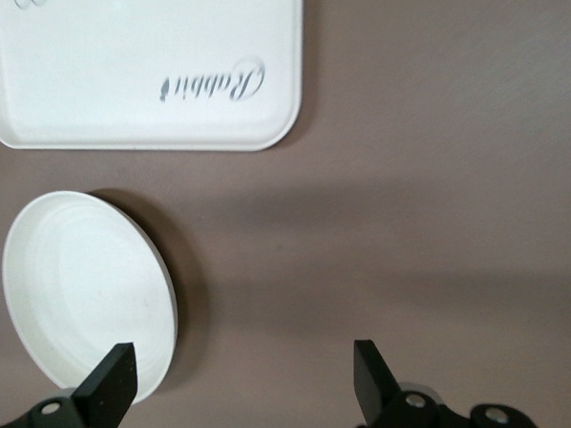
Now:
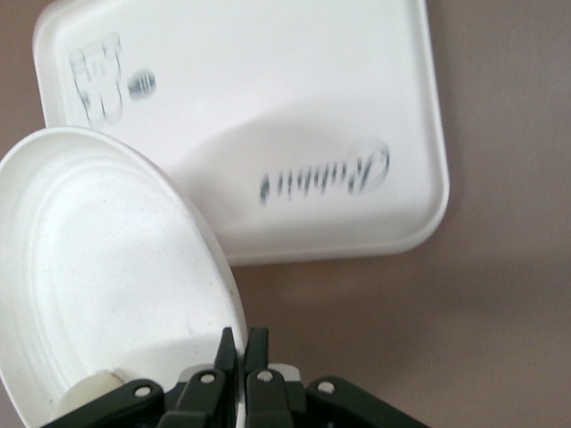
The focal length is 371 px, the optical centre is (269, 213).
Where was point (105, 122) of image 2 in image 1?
[31, 3]
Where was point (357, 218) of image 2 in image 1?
[234, 120]
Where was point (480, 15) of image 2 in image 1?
out of view
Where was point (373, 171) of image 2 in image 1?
[251, 82]
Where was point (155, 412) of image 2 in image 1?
on the gripper
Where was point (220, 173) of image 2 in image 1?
[130, 68]
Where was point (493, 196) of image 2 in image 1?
[334, 114]
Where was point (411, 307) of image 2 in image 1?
[265, 198]
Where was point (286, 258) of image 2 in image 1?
[177, 149]
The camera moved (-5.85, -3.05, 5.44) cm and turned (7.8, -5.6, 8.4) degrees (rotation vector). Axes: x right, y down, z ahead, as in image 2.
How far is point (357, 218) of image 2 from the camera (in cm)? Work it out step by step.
In image 1: (234, 120)
Lens distortion: small
With the camera's turn undone = (234, 120) rotated by (-7.8, 5.6, -8.4) degrees = (262, 176)
Parallax in x = 262 - 357 = -95 px
Pixels from centre = 262 - 269 = -7 px
Depth = (focal length * move right - pixels from centre * move ahead) / parallax = (371 * (-5.85) - (-7) * 5.44) / (-95) = (-2170.35 - (-38.08)) / (-95) = -2132.27 / (-95) = 22.4 cm
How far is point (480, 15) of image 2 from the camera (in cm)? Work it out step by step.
In image 1: out of view, so can't triangulate
Estimated depth: about 18.7 cm
